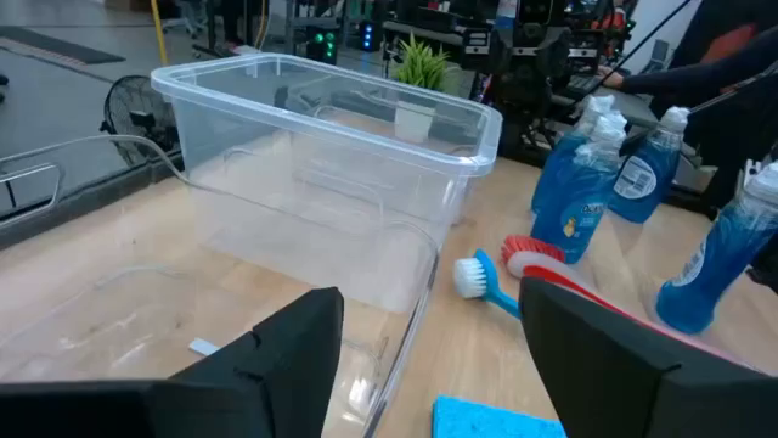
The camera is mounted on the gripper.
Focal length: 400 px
The sideways direction that takes the gripper away from the blue sponge is left.
Sliding the bottle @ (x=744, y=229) over to the blue sponge would move it in the image in this vertical direction: down.
With the bottle as the reference, the blue sponge lies to the left in the picture.
